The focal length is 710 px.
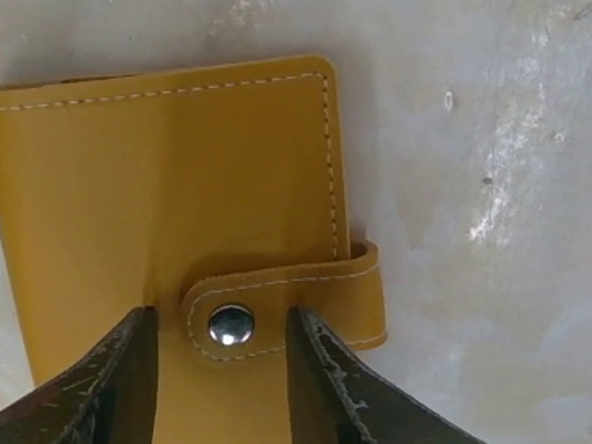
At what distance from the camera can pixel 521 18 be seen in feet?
0.468

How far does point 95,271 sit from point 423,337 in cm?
7.6

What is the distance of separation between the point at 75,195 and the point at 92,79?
0.94 inches

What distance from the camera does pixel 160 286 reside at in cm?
14.7

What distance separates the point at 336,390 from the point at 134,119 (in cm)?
6.9

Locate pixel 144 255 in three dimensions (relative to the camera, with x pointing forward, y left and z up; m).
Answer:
(0.145, 0.032, -0.007)

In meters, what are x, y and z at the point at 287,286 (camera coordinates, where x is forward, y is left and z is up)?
(0.145, 0.002, -0.013)

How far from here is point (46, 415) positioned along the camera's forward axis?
3.36 inches

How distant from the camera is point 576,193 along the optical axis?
15.4 cm

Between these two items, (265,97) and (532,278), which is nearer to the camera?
(265,97)

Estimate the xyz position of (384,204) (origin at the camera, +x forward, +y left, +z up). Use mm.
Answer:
(157, -19, 4)

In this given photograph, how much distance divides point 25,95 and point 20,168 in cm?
1.5

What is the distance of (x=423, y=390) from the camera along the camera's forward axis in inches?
6.76

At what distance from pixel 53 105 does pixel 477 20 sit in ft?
0.281

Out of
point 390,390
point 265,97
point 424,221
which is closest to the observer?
point 390,390

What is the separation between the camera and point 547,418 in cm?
17.2

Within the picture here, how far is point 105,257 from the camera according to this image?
146 mm

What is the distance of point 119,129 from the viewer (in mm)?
137

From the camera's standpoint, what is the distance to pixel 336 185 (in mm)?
142

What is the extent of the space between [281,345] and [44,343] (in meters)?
0.053

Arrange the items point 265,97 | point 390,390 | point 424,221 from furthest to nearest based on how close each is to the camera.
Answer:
point 424,221 → point 265,97 → point 390,390

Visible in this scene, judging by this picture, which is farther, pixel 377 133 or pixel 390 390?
pixel 377 133

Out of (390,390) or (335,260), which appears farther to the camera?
(335,260)
